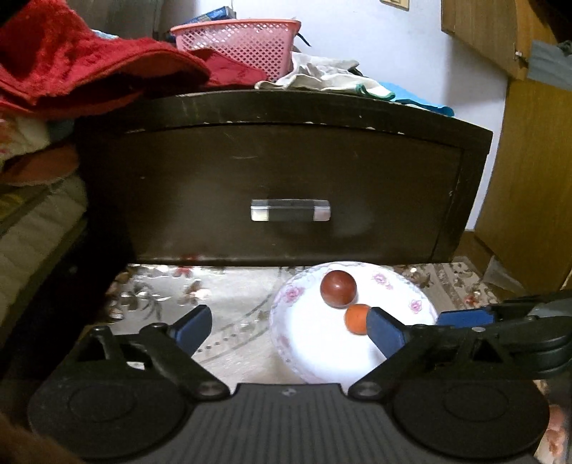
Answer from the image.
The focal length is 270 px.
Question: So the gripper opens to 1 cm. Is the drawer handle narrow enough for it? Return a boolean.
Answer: false

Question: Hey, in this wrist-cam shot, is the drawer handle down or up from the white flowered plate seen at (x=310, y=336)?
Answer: up

